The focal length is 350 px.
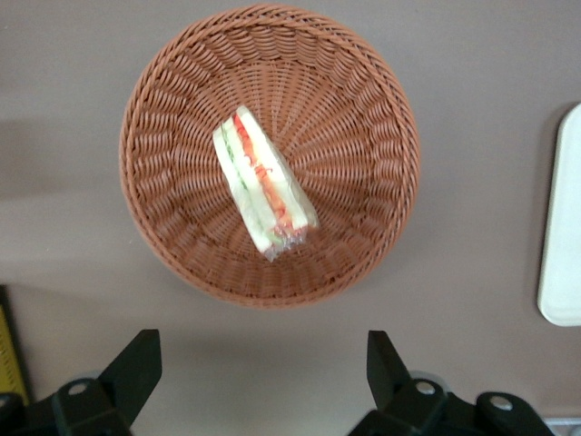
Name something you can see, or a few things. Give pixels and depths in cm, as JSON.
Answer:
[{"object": "sandwich", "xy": [263, 191], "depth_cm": 29.9}, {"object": "basket", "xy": [172, 109], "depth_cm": 35.9}]

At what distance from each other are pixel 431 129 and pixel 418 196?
0.075m

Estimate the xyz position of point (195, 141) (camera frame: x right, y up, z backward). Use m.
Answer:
(-0.104, 0.087, -0.376)

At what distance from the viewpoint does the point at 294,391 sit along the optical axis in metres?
0.475

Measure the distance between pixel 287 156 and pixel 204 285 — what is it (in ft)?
0.535

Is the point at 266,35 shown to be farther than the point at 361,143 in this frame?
No

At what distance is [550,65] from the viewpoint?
0.362 meters

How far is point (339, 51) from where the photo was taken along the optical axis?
31.8cm

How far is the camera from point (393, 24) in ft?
1.161

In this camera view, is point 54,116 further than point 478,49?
Yes

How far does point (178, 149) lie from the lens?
14.97 inches

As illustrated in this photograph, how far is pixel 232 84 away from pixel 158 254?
7.60 inches

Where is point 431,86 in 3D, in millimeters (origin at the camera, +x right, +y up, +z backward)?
(146, 143, -369)

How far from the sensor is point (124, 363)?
0.388 feet

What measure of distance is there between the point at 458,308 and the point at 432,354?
7.2 centimetres

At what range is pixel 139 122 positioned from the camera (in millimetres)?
336

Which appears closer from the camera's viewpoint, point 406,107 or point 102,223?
point 406,107

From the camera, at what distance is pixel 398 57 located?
362 mm
